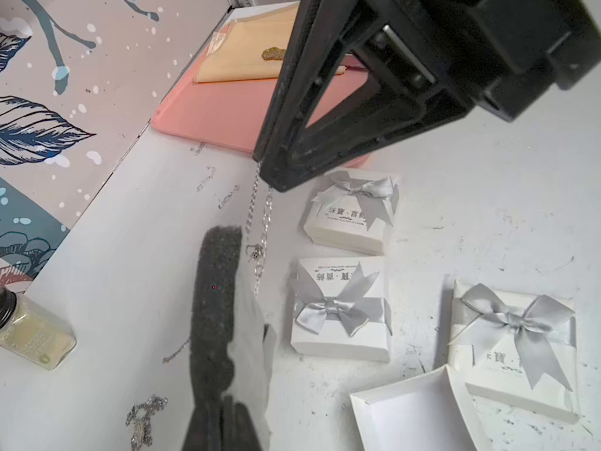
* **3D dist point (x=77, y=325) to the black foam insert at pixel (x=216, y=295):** 43.9cm
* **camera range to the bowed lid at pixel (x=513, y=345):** 31.4cm
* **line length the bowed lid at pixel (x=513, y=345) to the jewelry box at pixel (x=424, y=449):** 9.1cm
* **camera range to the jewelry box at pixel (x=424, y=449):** 31.1cm
